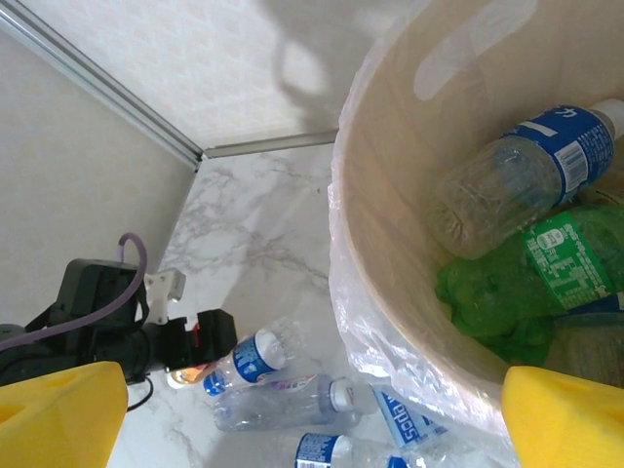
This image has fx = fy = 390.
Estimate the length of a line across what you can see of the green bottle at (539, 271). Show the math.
True span ~ 5.9 cm
Edges: (522, 232), (558, 315)
Span in pixels = sqrt((558 - 522)**2 + (315 - 232)**2) = 90 px
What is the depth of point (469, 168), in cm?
25.6
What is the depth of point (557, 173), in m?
0.248
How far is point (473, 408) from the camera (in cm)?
13.0
